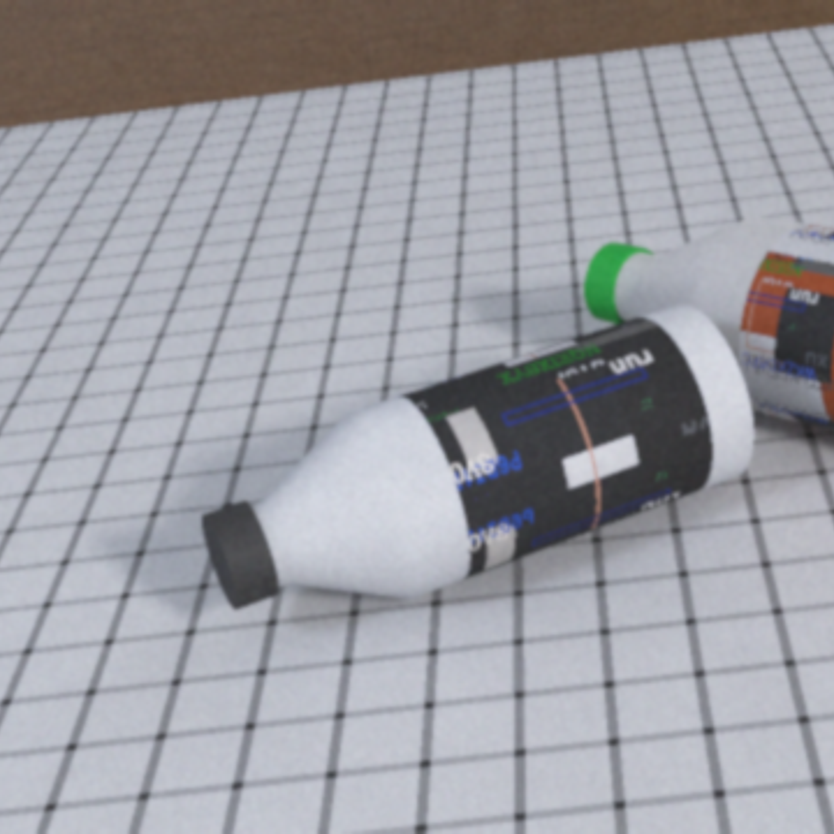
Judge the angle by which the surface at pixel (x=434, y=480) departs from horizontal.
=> 56 degrees.
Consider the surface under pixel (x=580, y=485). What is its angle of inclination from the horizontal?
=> 88 degrees.
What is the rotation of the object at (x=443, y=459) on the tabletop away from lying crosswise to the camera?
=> 23 degrees.
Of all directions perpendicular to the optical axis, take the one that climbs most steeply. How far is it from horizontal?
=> 63 degrees.
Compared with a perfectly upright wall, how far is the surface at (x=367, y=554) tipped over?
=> 1 degree.
